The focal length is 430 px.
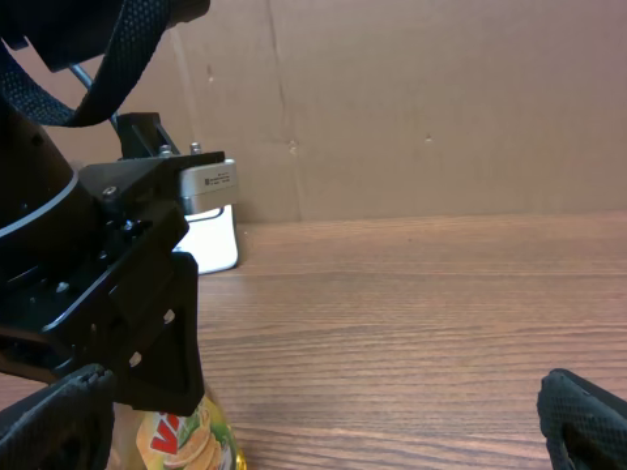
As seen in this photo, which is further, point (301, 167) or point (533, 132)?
point (301, 167)

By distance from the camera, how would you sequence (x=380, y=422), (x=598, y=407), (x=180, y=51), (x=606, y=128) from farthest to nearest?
1. (x=180, y=51)
2. (x=606, y=128)
3. (x=380, y=422)
4. (x=598, y=407)

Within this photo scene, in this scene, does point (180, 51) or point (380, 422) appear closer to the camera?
point (380, 422)

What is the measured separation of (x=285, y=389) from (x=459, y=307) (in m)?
0.187

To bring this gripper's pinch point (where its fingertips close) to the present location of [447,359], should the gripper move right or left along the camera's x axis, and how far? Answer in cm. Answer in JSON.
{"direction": "right", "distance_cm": 10.8}

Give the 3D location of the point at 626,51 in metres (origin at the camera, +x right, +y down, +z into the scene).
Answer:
(0.371, -0.218, 0.476)

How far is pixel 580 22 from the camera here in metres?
0.474

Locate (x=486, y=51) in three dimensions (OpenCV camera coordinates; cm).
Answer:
(21.4, -22.7, 50.9)

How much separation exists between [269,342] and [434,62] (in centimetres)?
39.5

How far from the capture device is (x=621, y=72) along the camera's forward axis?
0.486 m

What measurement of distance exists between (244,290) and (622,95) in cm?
51.7

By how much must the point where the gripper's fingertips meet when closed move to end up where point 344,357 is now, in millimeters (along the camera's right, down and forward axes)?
(22, 73, 279)

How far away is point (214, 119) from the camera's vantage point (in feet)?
2.039

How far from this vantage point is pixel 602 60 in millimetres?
485

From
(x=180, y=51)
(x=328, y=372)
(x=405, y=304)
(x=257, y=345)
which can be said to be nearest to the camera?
(x=328, y=372)

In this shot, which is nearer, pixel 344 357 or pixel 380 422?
pixel 380 422

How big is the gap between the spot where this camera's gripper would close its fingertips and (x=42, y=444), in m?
0.055

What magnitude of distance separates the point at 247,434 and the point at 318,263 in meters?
0.254

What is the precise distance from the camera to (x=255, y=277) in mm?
521

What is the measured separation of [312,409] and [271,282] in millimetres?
203

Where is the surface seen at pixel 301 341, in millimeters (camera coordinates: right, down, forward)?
(-11, 100, 400)

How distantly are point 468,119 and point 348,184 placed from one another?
0.188 m

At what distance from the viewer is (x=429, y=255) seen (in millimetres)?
515

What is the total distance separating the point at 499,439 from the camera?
278 mm

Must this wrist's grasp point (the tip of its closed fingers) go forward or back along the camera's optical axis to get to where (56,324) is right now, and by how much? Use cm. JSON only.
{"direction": "forward", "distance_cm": 3.1}

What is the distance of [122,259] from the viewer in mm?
145

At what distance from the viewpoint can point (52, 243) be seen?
14.4 centimetres
